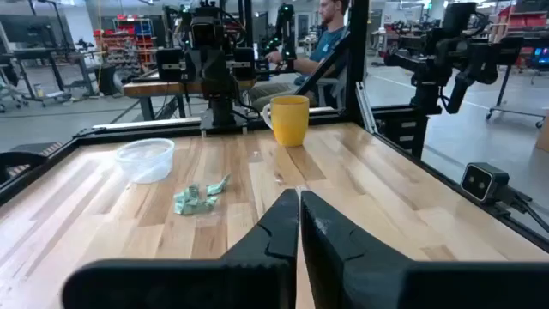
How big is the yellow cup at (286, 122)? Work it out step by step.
Actual size: about 11.2 cm
Edge pixels: (286, 96), (286, 146)
Size in the image = 146 - 96 = 50 px
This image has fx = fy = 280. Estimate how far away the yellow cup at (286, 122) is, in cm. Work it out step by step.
Depth = focal length * actual size / size in the image = 280 * 11.2 / 50 = 62.7 cm
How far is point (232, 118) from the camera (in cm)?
74.5
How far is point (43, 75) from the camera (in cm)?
450.9
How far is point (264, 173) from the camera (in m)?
0.52
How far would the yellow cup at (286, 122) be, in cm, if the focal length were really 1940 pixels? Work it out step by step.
Depth = focal length * actual size / size in the image = 1940 * 11.2 / 50 = 434.6 cm
